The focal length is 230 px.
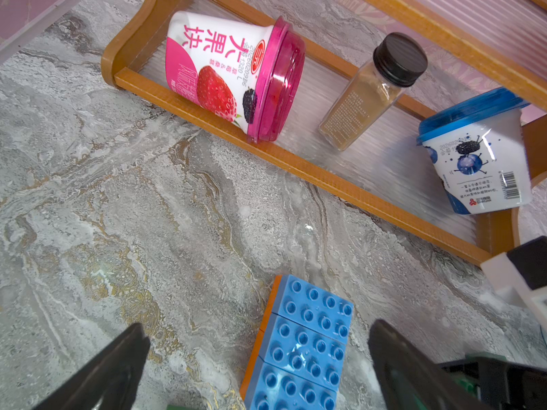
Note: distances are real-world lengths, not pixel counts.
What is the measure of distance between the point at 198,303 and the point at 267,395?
0.086 metres

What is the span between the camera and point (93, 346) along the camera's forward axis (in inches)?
6.78

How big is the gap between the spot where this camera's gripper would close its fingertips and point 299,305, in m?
0.104

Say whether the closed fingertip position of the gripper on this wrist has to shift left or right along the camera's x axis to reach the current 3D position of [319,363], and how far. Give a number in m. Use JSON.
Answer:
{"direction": "right", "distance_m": 0.041}

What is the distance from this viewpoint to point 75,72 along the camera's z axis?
227mm

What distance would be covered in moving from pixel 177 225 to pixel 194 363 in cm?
11.2

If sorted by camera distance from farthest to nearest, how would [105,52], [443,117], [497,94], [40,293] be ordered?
[443,117] > [497,94] > [105,52] > [40,293]

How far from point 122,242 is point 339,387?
0.775ft

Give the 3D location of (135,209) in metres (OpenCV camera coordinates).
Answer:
(-0.130, 0.004, 0.209)

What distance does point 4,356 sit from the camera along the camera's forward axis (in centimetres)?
15.5

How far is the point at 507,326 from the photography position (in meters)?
0.303

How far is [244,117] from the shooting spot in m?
0.201

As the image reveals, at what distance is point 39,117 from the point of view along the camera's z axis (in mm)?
205

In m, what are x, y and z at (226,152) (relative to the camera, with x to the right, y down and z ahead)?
(-0.054, -0.055, 0.254)

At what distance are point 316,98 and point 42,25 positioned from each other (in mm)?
321

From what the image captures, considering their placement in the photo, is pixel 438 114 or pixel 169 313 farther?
pixel 438 114

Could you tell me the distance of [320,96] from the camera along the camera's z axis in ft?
1.016

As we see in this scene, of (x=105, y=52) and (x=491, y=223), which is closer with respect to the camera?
(x=105, y=52)

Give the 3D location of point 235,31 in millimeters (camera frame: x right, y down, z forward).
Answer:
(-31, -130, 180)

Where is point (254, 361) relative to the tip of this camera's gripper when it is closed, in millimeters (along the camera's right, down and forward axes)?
(-10, 74, 98)

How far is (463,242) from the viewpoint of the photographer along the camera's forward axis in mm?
289

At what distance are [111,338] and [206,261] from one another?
91 millimetres

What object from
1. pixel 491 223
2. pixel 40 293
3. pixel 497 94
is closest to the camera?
pixel 40 293

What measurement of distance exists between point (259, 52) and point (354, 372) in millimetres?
281

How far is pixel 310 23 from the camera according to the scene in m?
0.361

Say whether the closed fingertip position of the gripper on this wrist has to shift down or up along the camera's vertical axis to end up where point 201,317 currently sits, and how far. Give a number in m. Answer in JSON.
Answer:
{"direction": "down", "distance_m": 0.044}

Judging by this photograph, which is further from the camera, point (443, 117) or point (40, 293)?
point (443, 117)
